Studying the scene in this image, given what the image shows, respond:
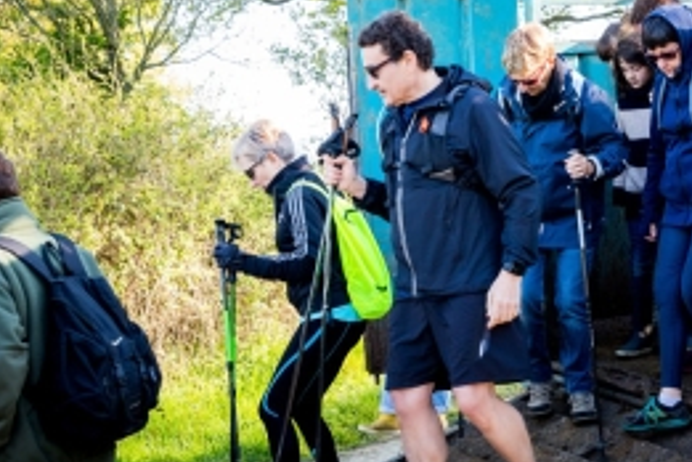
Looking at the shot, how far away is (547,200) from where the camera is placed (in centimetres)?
532

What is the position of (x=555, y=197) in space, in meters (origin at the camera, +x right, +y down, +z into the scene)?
(0.94, -0.15, 5.33)

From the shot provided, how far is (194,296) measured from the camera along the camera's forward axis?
36.6ft

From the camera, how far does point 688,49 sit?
16.2 feet

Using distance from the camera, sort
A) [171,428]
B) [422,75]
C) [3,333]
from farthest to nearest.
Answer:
1. [171,428]
2. [422,75]
3. [3,333]

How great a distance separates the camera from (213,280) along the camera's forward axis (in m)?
11.3

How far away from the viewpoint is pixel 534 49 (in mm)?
5083

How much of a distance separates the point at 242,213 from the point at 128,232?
54.2 inches

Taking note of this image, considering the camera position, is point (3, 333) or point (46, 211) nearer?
point (3, 333)

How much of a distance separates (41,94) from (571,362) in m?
7.69

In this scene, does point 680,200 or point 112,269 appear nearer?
point 680,200

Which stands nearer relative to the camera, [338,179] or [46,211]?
[338,179]

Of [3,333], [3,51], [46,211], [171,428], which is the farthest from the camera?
[3,51]

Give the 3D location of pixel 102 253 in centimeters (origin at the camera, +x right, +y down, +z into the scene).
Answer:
(-217, 20, 1115)

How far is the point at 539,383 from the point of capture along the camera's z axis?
556cm

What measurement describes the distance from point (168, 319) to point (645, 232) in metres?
6.19

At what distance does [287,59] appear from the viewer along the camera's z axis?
1657 cm

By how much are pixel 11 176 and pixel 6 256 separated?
1.11ft

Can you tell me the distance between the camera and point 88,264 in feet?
13.4

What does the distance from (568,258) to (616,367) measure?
653 millimetres

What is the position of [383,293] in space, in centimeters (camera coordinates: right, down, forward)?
(15, 24, 465)

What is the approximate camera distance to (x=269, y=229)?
40.9ft

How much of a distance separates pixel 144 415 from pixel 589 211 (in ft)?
8.17
